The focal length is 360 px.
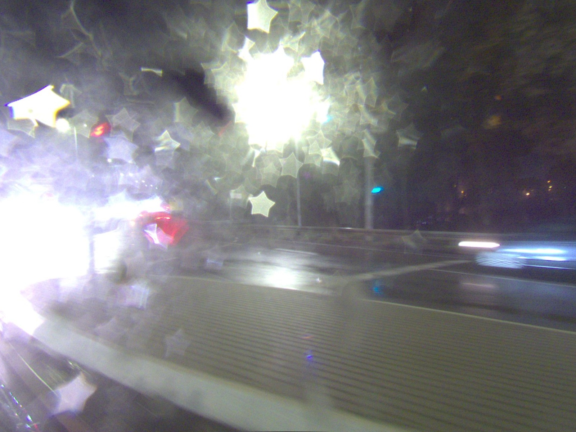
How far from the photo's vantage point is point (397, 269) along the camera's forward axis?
9224 mm

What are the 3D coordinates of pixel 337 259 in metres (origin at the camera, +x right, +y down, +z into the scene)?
(1.63, 1.37, 11.83)

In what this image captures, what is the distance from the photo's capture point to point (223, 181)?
40370mm

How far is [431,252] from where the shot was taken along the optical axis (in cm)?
1319

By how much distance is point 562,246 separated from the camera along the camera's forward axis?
800 centimetres

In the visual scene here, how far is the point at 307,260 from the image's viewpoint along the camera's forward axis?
11230mm

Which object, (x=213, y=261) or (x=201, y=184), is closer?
(x=213, y=261)

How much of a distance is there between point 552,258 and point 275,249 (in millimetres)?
9491

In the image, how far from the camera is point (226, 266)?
10.2 meters

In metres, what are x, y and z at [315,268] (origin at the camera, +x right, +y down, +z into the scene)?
(0.76, 1.38, 9.74)

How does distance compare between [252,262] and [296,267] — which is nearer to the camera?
[296,267]

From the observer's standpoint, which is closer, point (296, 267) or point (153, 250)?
point (296, 267)

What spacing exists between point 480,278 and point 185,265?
769 cm

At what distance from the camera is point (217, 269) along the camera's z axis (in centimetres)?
956

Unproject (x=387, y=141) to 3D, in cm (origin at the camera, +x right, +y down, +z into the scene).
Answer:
(454, -329, 1632)

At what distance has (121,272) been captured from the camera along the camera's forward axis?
9.69 m

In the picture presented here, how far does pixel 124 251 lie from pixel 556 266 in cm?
1521

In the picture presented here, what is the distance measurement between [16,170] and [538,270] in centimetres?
2888

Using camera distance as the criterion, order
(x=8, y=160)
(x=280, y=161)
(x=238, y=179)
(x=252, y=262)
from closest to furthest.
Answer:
1. (x=252, y=262)
2. (x=8, y=160)
3. (x=280, y=161)
4. (x=238, y=179)

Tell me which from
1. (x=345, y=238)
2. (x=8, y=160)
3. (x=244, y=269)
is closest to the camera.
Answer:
(x=244, y=269)

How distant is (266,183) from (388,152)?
16.7m

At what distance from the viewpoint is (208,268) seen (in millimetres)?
9765

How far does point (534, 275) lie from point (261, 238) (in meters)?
16.4
